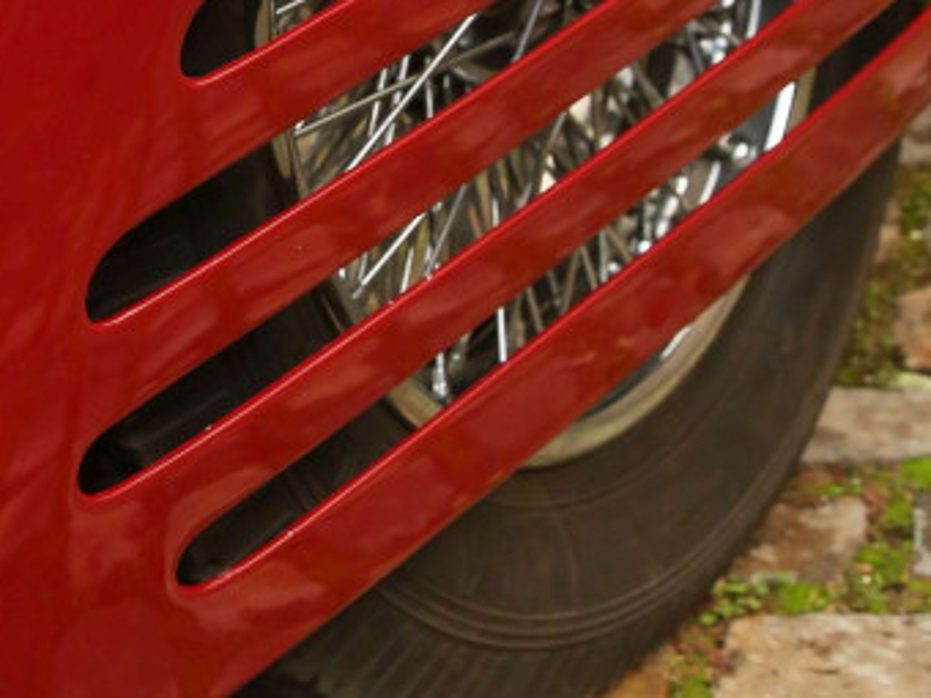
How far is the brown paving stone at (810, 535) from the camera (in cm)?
226.4
